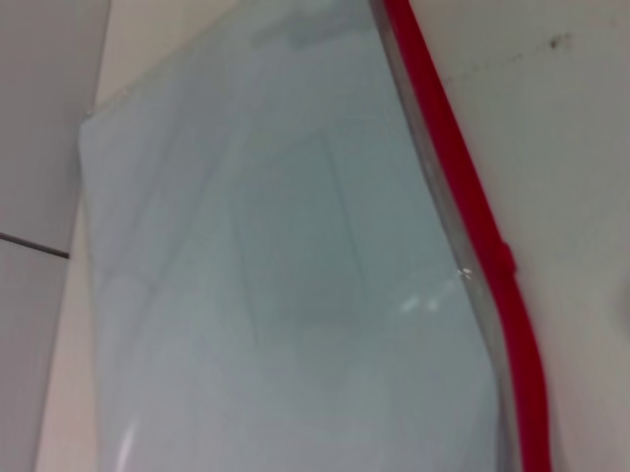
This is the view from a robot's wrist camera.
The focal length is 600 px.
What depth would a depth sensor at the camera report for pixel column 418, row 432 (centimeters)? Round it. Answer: roughly 22 centimetres
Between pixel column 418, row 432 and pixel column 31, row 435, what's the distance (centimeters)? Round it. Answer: roughly 25 centimetres
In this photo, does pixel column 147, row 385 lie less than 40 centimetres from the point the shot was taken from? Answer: yes
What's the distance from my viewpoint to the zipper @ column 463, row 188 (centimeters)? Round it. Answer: roughly 24 centimetres
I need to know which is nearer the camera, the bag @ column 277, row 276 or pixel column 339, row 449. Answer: pixel column 339, row 449
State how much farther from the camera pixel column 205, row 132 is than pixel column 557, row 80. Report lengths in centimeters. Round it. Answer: roughly 12 centimetres
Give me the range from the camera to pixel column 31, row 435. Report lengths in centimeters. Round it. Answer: roughly 36 centimetres
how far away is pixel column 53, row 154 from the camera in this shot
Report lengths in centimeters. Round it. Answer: roughly 39 centimetres
